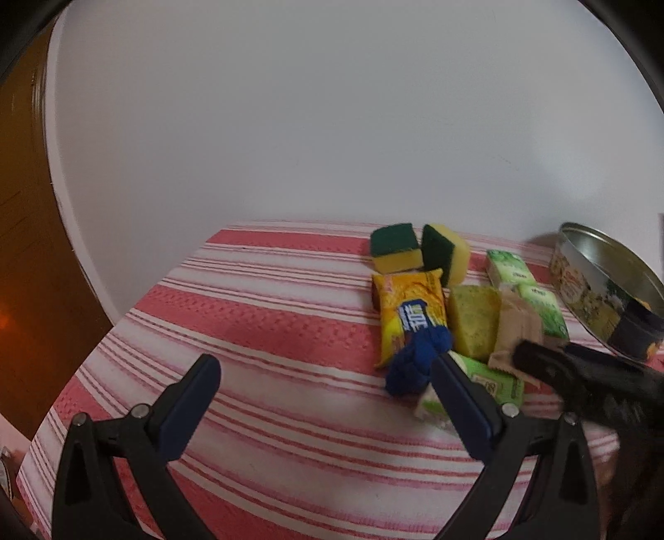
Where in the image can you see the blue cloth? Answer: (416, 361)
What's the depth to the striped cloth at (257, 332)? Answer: 219 millimeters.
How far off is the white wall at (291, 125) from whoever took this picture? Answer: 347 millimeters.
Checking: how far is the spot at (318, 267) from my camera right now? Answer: 291 millimeters.
